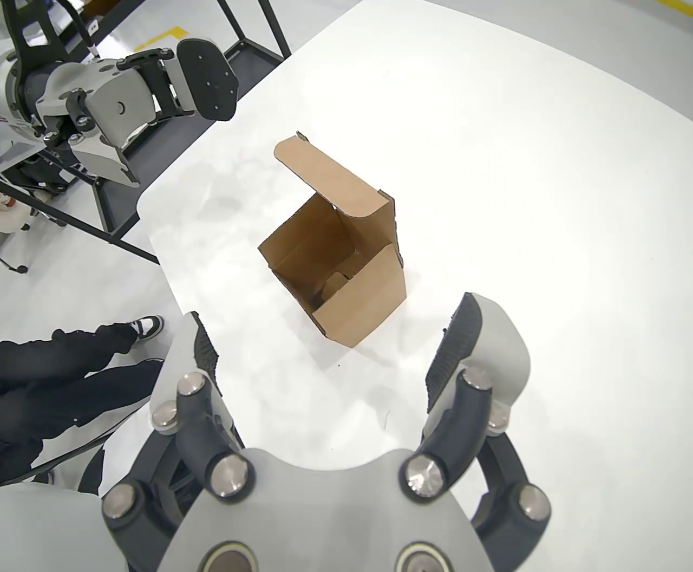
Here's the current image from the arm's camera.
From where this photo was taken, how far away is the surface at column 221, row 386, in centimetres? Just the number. 30.7
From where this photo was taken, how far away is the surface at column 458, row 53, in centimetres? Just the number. 34.9
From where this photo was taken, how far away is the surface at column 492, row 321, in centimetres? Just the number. 8.4
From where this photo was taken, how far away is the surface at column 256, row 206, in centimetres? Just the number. 37.2
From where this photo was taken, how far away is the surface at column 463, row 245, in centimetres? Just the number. 27.4
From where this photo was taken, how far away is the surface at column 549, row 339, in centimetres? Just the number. 22.9
